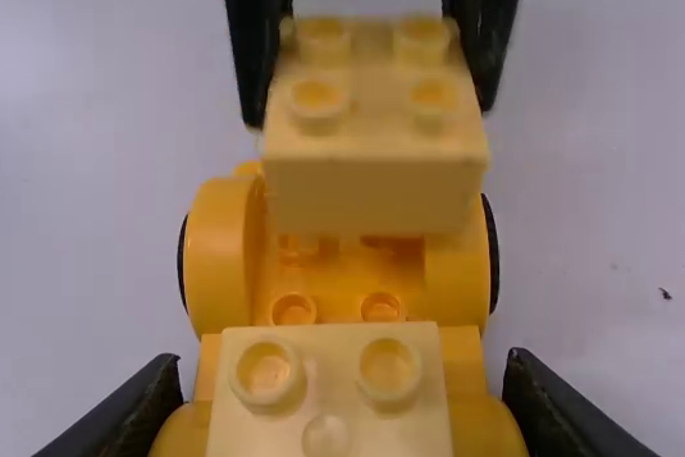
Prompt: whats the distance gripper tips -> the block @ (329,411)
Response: 1.2 in

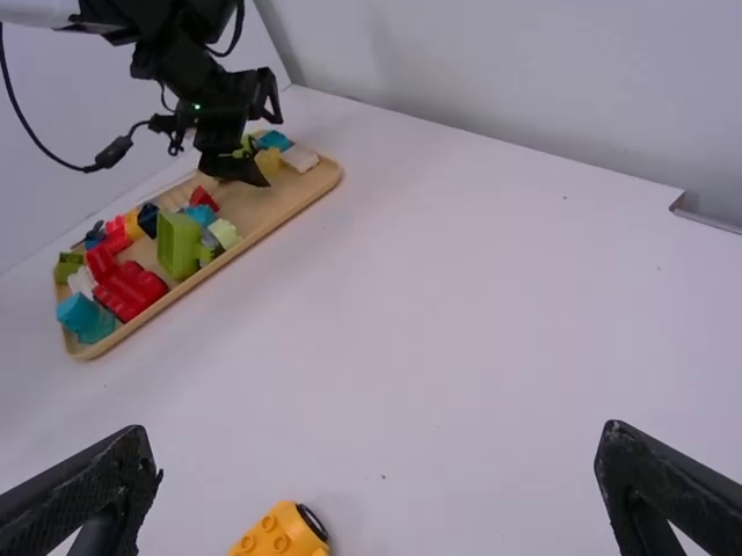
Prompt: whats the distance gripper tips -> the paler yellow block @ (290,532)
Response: 8.1 in

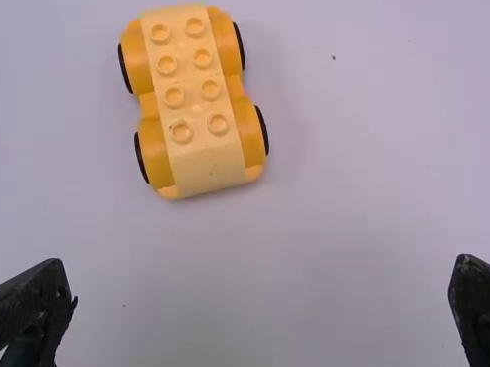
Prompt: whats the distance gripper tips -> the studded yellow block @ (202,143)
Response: 3.2 in

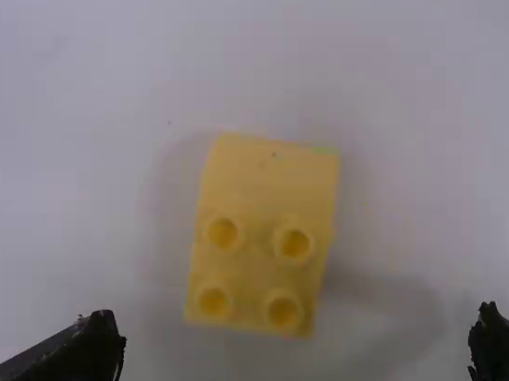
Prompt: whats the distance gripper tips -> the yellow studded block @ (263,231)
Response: 1.1 in

